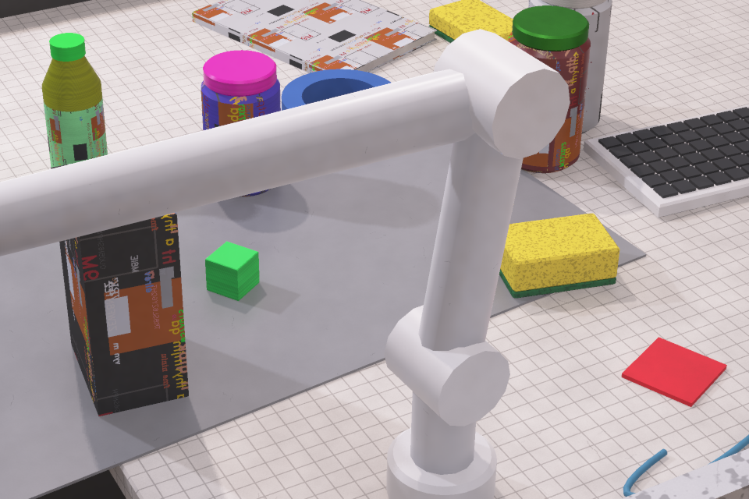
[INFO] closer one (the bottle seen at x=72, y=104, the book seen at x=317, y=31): the bottle
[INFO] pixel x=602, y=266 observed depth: 4ft
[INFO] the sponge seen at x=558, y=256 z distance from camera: 4ft
